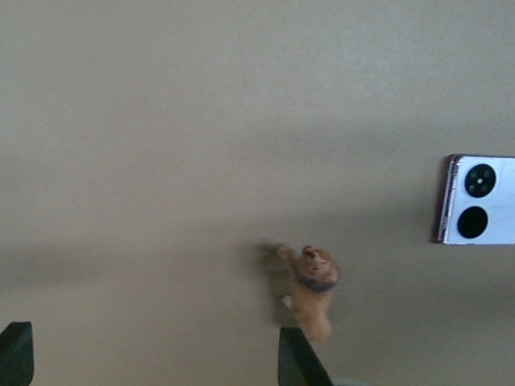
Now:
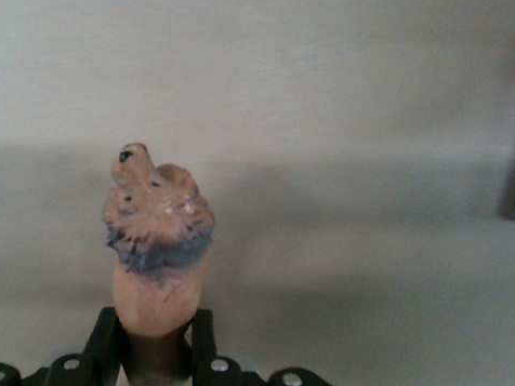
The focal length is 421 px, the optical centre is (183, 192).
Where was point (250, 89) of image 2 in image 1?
[309, 200]
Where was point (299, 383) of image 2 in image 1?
on the gripper
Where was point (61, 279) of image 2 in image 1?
[225, 300]
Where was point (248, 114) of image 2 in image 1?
[309, 211]
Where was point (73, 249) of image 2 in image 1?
[230, 284]
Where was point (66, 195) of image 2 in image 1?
[226, 259]
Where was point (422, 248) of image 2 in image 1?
[393, 261]
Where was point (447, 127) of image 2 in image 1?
[399, 205]
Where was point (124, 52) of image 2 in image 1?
[251, 190]
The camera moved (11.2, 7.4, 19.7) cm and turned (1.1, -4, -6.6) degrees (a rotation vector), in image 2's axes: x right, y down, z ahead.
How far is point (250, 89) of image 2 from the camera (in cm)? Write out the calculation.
Match in image 1: (309, 200)
Lens distortion: small
Corrected for the turn = (309, 200) rotated by (-1.1, 4, 6.6) degrees = (340, 225)
Disparity in y = 225 - 89 = 136 px
Pixels from centre = 225 - 192 = 33 px
Depth = (focal length * move down - pixels from centre * move ahead) / disparity = (421 * 7.4 - 33 * 19.7) / 136 = (3115.4 - 650.1) / 136 = 2465.3 / 136 = 18.1 cm
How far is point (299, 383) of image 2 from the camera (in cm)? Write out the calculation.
Match in image 1: it moves with the camera, so can't triangulate
Depth by eye: about 10.8 cm
